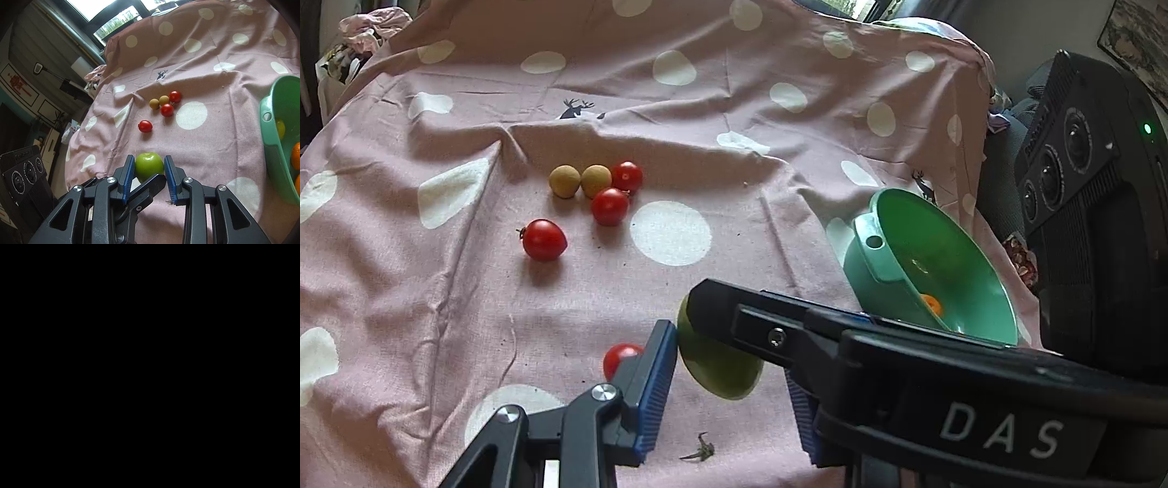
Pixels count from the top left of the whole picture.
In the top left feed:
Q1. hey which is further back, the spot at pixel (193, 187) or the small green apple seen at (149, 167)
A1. small green apple seen at (149, 167)

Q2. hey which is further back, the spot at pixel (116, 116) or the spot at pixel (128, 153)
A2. spot at pixel (116, 116)

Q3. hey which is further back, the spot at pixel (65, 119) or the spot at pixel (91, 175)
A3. spot at pixel (65, 119)

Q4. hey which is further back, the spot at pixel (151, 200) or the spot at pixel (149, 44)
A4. spot at pixel (149, 44)

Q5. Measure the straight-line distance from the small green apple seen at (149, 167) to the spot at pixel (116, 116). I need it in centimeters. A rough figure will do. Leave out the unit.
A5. 24

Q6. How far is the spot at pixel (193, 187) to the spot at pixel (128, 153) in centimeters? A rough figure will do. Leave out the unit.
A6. 21

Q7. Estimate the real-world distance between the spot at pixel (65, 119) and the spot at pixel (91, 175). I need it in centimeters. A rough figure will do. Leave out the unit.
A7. 228

